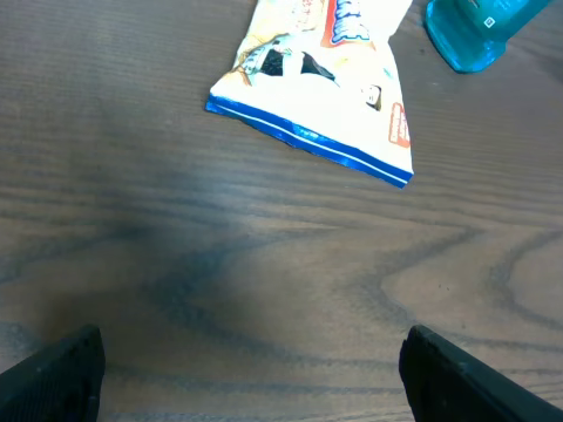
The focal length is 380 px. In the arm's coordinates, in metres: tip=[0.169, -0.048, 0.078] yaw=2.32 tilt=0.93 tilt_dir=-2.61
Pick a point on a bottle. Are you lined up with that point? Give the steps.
Bottle: at (470, 25)
Going straight down, the gripper lands at: (190, 366)
Gap right in the picture: about 0.200 m
Gap up in the picture: about 0.258 m
Picture right, in the arm's axes = (cos(yaw), sin(yaw)) = (cos(2.32), sin(2.32)) = (-0.681, 0.732)
Picture up, in the arm's axes = (-sin(yaw), cos(yaw)) = (-0.732, -0.681)
Move = gap right * picture right + gap up * picture up = 0.200 * (-0.681, 0.732) + 0.258 * (-0.732, -0.681) = (-0.325, -0.029) m
Target = tip + move = (0.169, -0.048) + (-0.325, -0.029) = (-0.156, -0.077) m
Distance to move = sqrt((-0.325)^2 + (-0.029)^2) = 0.326 m
Lined up (within 0.02 m)? 0.326 >= 0.02, so no
